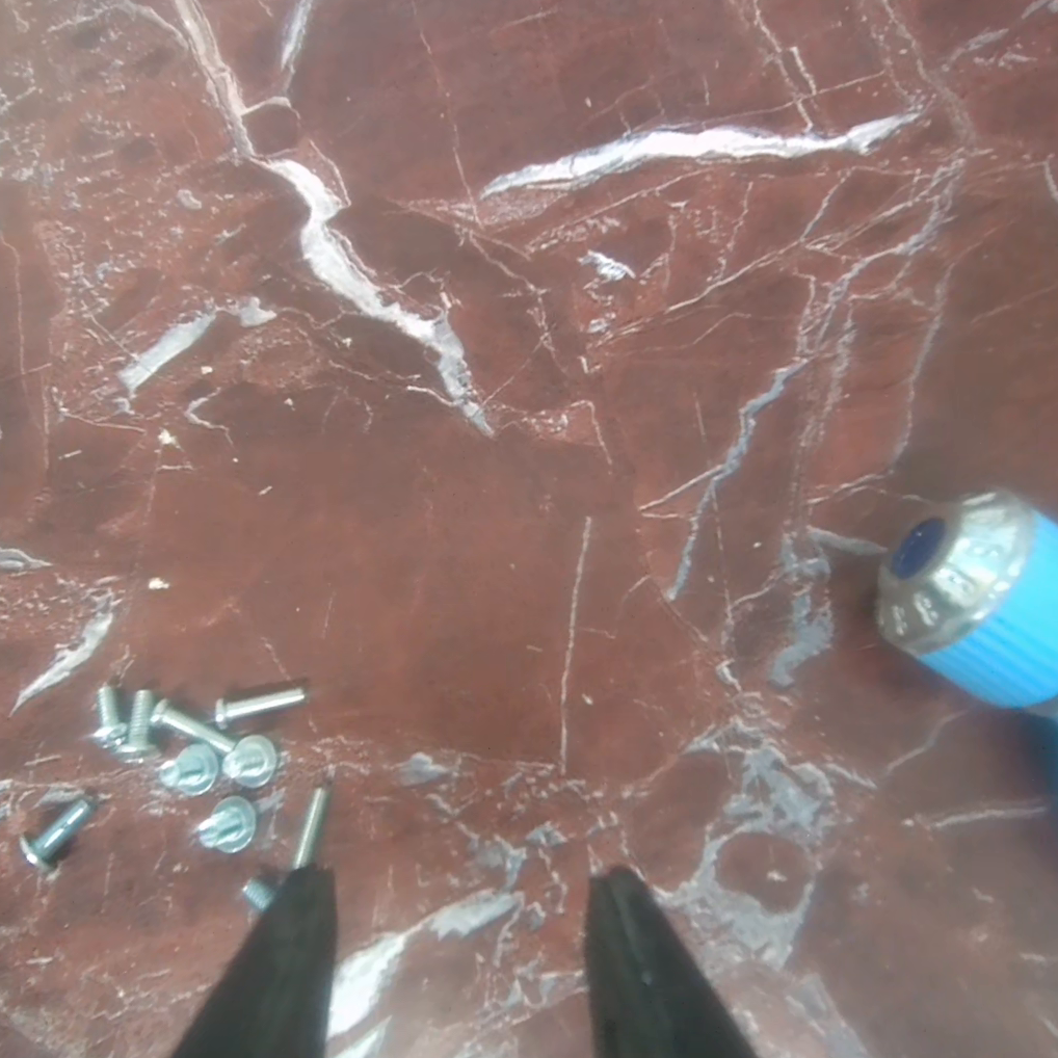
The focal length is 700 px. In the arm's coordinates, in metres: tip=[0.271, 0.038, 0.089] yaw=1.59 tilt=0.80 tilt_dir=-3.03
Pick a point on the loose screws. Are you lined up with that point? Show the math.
Loose screws: pixel (196, 740)
Where the gripper would land if lowered straight down: (492, 842)
Error right in the image: about -0.076 m
Error up in the image: about 0.021 m
Image right, in the arm's axes = (cos(yaw), sin(yaw)) = (cos(1.59), sin(1.59)) = (-0.019, 1.000)
Image up, in the arm's axes = (-sin(yaw), cos(yaw)) = (-1.000, -0.019)
Move = error right * image right + error up * image up = -0.076 * (-0.019, 1.000) + 0.021 * (-1.000, -0.019) = (-0.020, -0.076) m
Target = tip + move = (0.271, 0.038) + (-0.020, -0.076) = (0.251, -0.038) m
Distance to move = sqrt((-0.020)^2 + (-0.076)^2) = 0.079 m
Lined up (within 0.02 m)? 0.079 >= 0.02, so no
